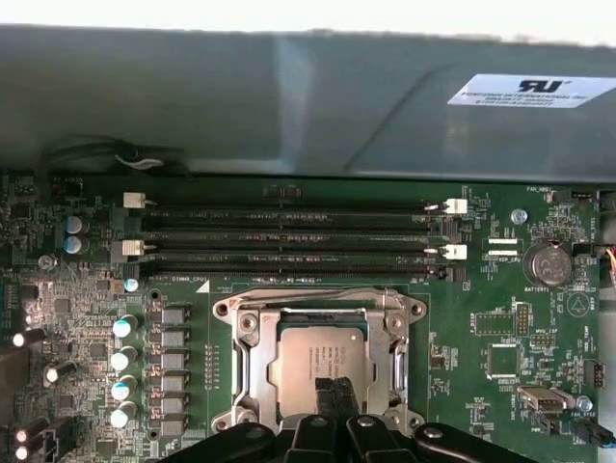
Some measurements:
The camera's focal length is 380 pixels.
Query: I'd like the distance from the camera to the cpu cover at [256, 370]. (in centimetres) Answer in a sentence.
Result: It's roughly 17.5cm from the lens.
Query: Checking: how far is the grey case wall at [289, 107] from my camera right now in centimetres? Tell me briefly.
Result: Depth: 9.8cm.
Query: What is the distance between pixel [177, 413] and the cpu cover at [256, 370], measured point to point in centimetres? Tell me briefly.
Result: Just about 4.2cm.
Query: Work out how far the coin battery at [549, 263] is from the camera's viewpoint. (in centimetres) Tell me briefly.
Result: 18.5cm or so.
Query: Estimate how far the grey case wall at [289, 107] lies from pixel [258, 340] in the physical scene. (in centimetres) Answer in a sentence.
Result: I'd say 11.5cm.
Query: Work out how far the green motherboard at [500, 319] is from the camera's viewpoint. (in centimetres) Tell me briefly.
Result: 18.9cm, roughly.
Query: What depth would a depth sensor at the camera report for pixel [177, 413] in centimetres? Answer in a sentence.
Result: The camera is 17.5cm from pixel [177, 413].
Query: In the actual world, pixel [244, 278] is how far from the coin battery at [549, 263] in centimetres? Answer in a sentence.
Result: I get 14.9cm.
